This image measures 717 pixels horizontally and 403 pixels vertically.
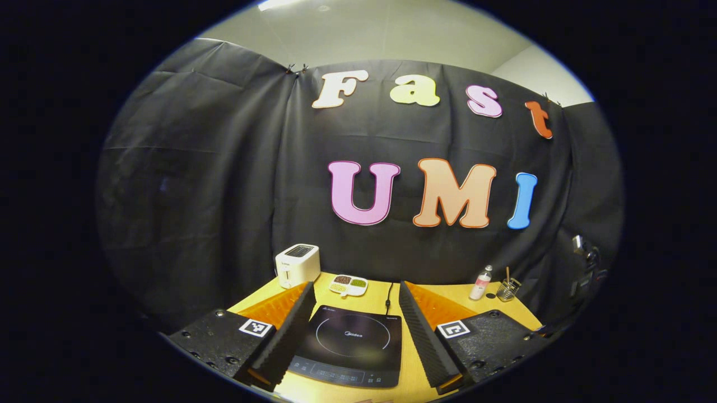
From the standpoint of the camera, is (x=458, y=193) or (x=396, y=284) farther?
(x=396, y=284)

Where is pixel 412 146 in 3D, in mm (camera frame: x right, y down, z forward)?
(213, -266, 653)

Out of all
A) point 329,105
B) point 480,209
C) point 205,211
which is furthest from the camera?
point 329,105

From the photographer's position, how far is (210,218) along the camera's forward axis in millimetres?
524

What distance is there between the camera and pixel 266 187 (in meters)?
0.767

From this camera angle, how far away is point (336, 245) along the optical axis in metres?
0.773

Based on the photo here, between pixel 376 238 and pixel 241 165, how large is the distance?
688 millimetres

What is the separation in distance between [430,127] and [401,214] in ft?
1.398

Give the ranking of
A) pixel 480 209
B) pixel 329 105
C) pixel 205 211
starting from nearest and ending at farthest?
pixel 205 211 → pixel 480 209 → pixel 329 105

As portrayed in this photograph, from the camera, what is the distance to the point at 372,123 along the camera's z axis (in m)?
0.676

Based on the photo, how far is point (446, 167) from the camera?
62.4cm

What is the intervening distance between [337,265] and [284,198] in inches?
17.13

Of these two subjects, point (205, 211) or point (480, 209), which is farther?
point (480, 209)

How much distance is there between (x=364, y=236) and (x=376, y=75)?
863 mm

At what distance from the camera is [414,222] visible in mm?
683

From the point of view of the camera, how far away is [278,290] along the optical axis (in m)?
0.575

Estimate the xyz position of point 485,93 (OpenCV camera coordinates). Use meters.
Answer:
(0.604, -0.609, 0.516)

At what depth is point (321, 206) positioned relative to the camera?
76.8cm

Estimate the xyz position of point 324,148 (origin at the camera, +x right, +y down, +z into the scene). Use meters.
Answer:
(-0.152, -0.285, 0.736)

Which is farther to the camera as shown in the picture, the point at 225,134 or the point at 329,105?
the point at 329,105

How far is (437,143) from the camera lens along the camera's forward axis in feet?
2.057

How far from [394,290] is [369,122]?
807 millimetres

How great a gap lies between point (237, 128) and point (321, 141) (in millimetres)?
404
